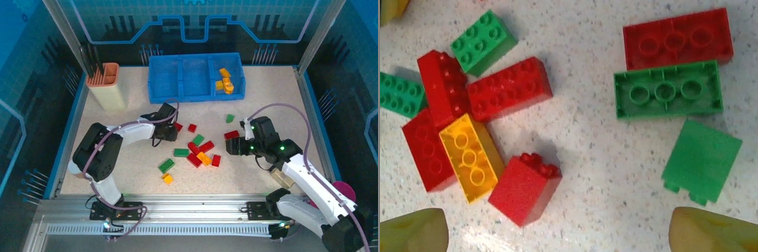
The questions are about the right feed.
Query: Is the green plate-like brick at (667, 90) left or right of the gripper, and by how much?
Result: right by 0.072 metres
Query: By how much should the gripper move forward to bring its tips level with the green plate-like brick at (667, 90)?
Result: 0.118 metres
